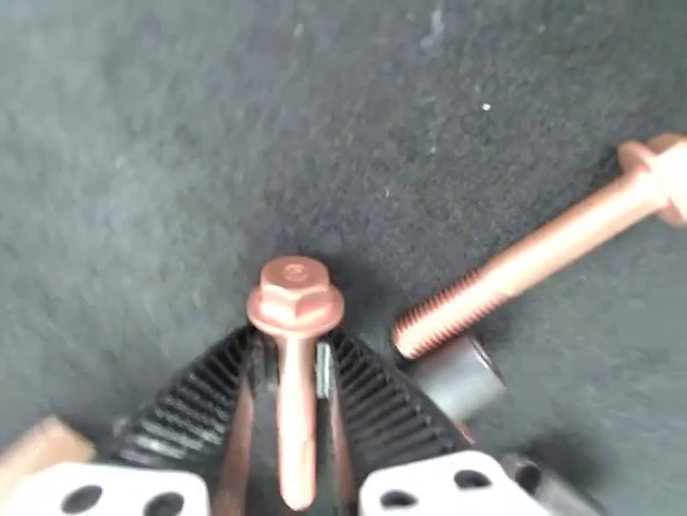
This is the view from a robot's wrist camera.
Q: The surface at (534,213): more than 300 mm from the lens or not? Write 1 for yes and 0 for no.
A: 0
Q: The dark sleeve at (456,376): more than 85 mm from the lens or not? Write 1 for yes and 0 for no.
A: 1
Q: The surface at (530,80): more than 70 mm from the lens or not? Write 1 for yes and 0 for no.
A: 1
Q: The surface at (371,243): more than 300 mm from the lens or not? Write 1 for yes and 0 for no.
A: 0
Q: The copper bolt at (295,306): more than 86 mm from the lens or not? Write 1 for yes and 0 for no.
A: 1
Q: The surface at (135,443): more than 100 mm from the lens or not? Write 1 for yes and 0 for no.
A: 0
